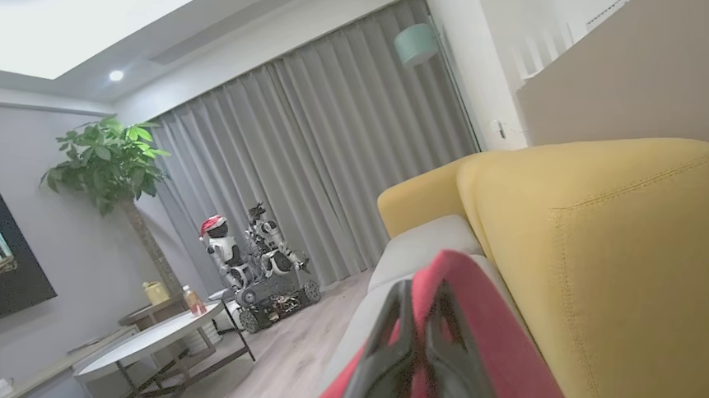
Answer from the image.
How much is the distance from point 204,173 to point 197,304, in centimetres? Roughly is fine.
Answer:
About 196 cm.
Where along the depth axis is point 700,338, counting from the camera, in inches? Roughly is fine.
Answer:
About 17 in.
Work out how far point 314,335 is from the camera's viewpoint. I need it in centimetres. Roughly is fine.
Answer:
About 257 cm.
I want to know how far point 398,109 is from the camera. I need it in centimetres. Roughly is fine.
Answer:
About 373 cm.
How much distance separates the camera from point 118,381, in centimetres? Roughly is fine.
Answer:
About 252 cm.
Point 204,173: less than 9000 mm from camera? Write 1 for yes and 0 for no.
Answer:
1
